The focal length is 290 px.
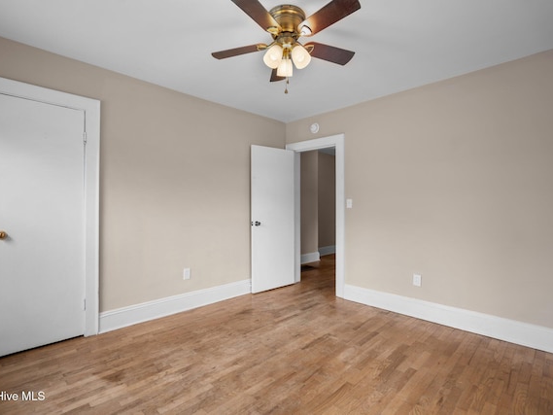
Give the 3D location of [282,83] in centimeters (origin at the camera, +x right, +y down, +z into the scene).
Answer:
(6, -134, 311)

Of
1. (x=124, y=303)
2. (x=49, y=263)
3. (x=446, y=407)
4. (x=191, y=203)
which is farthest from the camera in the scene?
(x=191, y=203)

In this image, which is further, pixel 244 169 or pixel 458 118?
pixel 244 169

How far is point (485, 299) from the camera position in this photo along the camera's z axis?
2.79 meters

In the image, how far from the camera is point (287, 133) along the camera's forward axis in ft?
14.9

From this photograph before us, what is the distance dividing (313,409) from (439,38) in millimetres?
2813

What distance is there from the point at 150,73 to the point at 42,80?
90cm

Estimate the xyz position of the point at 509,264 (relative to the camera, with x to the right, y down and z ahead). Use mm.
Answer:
(2100, 517, 2670)

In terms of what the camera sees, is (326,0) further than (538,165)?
No

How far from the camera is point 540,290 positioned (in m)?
2.53

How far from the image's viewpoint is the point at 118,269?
2821 mm

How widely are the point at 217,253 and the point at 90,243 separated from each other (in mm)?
1434

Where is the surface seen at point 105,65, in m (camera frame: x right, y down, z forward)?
(-1.63, -1.35, 2.68)

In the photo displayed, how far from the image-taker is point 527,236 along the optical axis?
8.50ft

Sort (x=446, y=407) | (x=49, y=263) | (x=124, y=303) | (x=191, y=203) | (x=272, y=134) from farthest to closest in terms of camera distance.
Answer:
1. (x=272, y=134)
2. (x=191, y=203)
3. (x=124, y=303)
4. (x=49, y=263)
5. (x=446, y=407)

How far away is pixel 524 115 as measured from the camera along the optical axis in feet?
8.59

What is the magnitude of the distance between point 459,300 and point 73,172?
3.89m

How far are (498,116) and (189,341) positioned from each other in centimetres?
351

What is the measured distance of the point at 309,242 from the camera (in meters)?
6.05

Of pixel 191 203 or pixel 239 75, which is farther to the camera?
pixel 191 203

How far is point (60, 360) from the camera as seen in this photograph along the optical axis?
7.27 ft

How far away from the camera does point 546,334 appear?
249cm

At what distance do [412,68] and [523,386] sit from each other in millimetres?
2700
